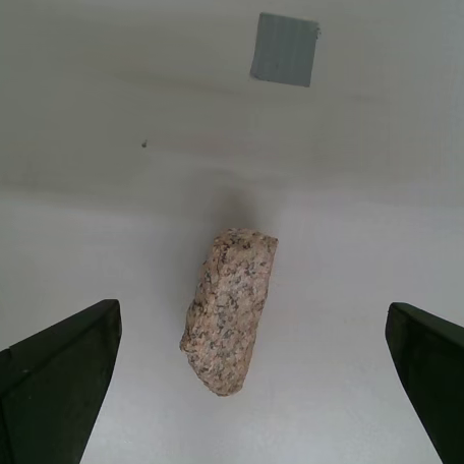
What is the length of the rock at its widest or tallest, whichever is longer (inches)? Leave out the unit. 2.3
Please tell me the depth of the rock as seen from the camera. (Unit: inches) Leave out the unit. 5.3
